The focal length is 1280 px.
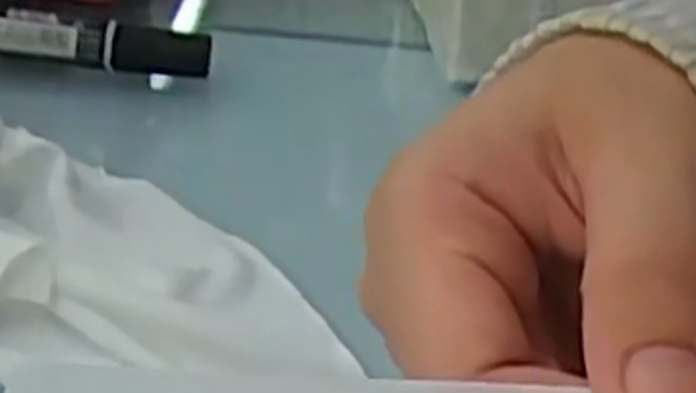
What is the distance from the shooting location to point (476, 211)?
0.712 ft

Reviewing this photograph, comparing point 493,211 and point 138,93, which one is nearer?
point 493,211

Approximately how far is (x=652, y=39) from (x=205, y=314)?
142mm

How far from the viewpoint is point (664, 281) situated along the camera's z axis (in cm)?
19.1

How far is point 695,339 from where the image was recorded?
0.190 meters

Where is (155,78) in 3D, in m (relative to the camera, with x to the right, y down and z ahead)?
(-0.069, -0.042, 0.461)

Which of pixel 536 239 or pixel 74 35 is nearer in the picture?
pixel 536 239

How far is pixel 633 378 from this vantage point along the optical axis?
7.38 inches

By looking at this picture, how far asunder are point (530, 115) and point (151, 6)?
359 mm

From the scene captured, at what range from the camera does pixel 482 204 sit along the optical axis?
0.715 ft

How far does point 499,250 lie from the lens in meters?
0.216

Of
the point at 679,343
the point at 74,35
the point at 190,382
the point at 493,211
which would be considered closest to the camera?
the point at 679,343

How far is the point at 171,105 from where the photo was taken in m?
0.468

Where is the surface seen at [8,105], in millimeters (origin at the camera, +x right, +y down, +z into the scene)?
(-121, -32, 461)

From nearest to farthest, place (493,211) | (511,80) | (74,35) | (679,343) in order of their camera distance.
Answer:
(679,343) < (493,211) < (511,80) < (74,35)

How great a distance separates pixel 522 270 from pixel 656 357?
36 mm

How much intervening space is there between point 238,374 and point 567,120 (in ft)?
0.396

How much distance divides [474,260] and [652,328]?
34 millimetres

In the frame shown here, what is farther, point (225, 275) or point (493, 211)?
point (225, 275)

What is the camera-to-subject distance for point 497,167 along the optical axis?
8.75 inches

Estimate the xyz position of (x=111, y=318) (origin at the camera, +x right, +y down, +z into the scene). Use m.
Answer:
(-0.058, 0.030, 0.320)

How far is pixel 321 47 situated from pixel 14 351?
8.72 inches

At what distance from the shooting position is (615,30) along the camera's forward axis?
9.52 inches
